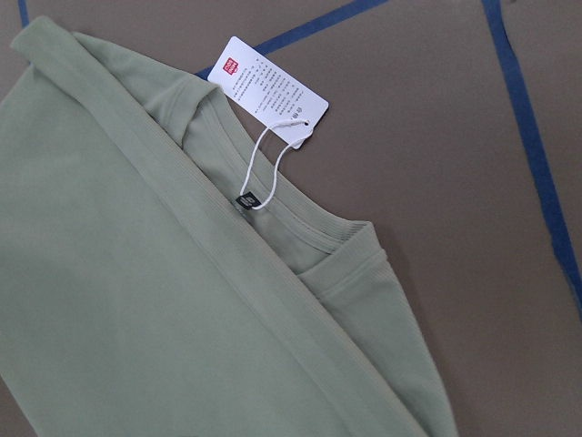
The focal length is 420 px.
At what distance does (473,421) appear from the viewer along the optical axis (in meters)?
0.259

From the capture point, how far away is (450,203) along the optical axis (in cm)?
26.7

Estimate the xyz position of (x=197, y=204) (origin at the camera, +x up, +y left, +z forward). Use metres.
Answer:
(0.010, 0.073, 0.327)

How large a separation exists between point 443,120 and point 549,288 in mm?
119

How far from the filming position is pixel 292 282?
30.0cm

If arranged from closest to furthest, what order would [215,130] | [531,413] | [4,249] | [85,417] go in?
[531,413]
[215,130]
[85,417]
[4,249]

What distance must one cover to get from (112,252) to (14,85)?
213mm

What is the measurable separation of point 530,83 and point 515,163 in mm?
49

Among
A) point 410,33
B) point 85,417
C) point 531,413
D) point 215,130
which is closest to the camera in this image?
point 531,413

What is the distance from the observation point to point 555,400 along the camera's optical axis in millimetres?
243

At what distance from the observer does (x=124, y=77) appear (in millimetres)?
364

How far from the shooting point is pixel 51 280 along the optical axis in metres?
0.380

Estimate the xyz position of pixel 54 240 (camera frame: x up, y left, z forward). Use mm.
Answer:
(-22, 217, 383)

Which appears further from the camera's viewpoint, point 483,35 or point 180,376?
point 180,376

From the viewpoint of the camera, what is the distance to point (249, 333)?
313 mm

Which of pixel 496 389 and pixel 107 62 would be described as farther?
pixel 107 62

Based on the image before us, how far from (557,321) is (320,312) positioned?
143mm

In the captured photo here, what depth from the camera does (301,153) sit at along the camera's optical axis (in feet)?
0.999

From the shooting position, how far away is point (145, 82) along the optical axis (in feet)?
1.167

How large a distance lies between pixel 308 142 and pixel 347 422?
0.194 m

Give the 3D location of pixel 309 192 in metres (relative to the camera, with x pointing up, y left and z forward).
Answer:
(0.018, -0.013, 0.302)

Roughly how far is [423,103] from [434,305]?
131 mm
